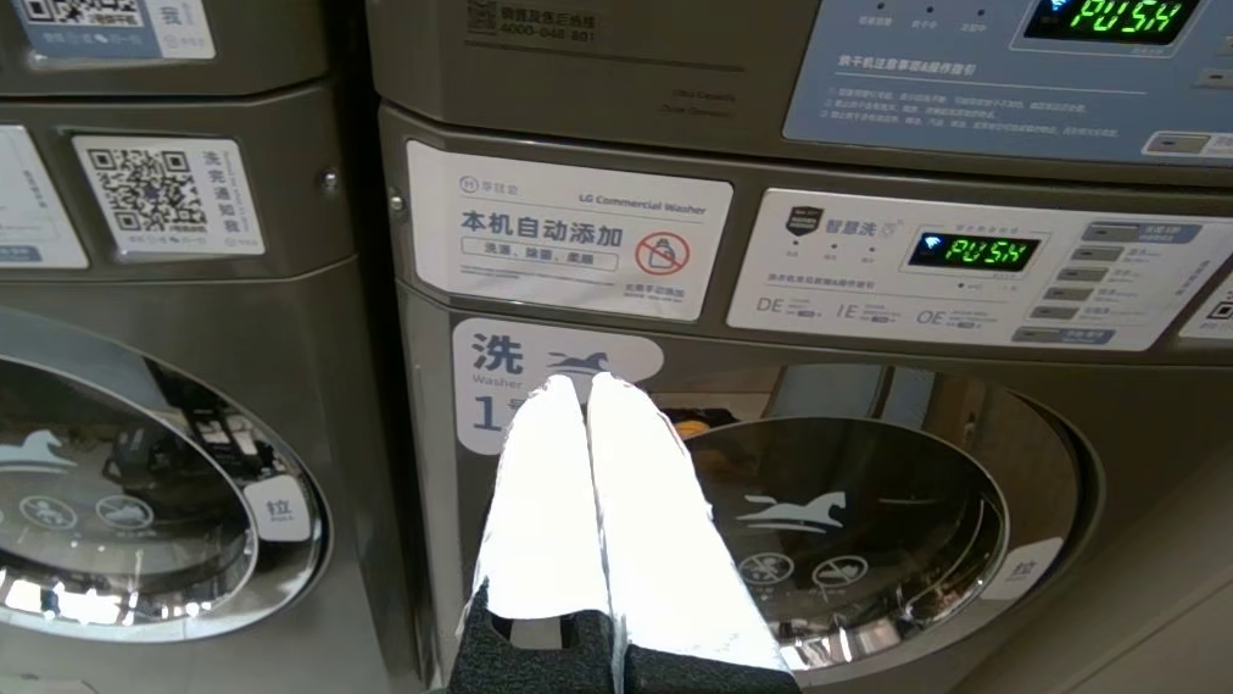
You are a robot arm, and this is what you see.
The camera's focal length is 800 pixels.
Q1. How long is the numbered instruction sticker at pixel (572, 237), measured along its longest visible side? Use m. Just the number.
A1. 0.19

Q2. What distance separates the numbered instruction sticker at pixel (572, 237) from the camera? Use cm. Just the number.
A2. 49

